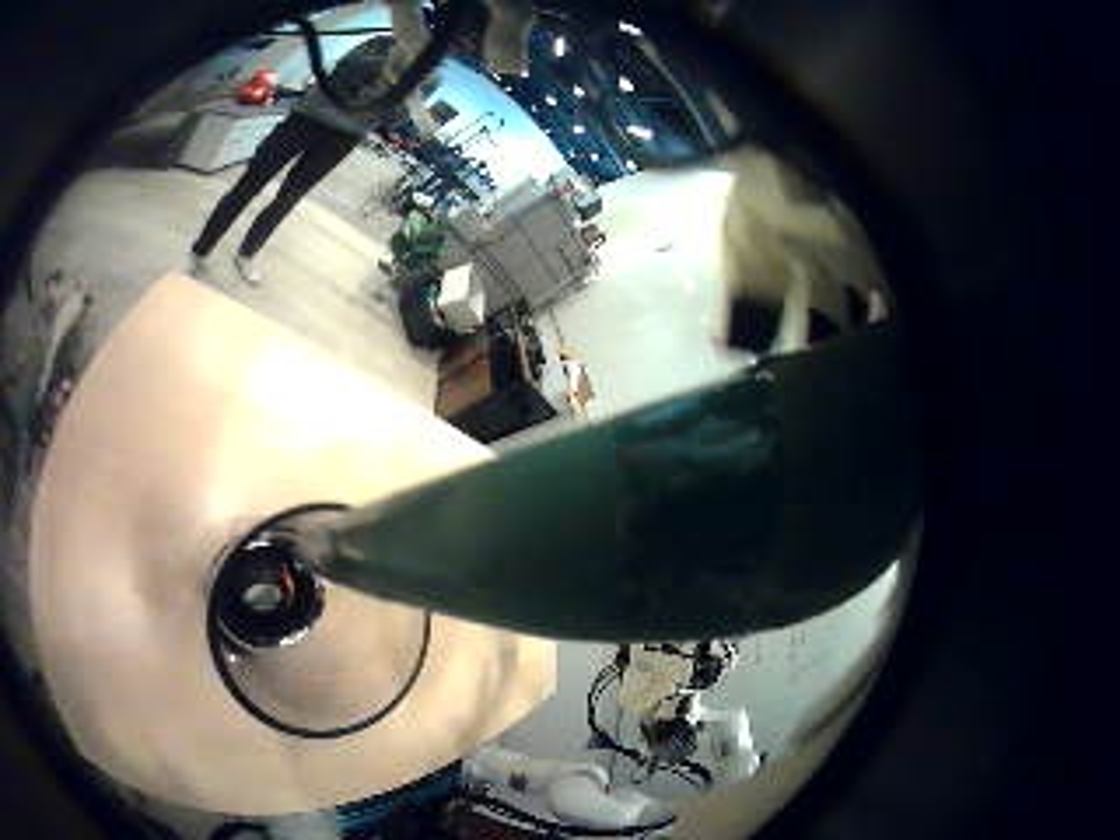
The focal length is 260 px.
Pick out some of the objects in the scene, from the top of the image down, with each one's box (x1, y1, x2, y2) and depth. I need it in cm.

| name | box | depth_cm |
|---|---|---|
| gray metal cabinet | [444, 182, 595, 315] | 153.7 |
| white box | [438, 262, 486, 332] | 149.9 |

